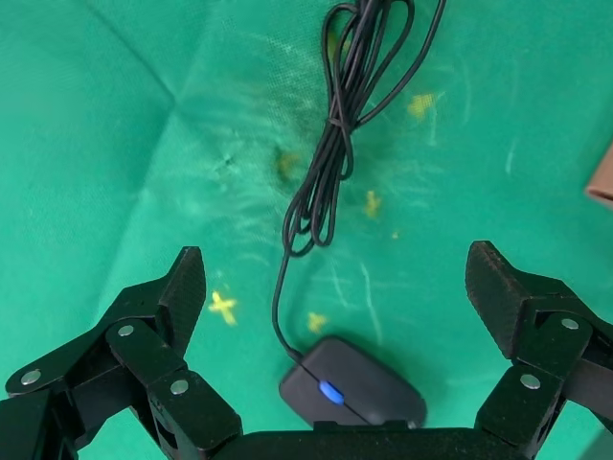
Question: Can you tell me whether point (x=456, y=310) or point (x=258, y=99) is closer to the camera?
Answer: It's point (x=258, y=99).

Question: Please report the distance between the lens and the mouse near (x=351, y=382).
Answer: Somewhere near 9.5 inches.

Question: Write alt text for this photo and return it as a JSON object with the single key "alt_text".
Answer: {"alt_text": "A black wired computer mouse with a blue scroll wheel and a bundled cable on a green surface, seen between the jaws of a black gripper."}

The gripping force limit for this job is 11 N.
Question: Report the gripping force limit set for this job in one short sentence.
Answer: The gripping force limit is 11 N.

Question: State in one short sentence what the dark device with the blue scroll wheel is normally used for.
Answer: It is normally used to move a pointer and click on things on a computer screen.

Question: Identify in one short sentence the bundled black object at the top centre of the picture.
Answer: It is a black cable gathered into a bundle.

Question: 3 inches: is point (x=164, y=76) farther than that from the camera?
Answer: yes

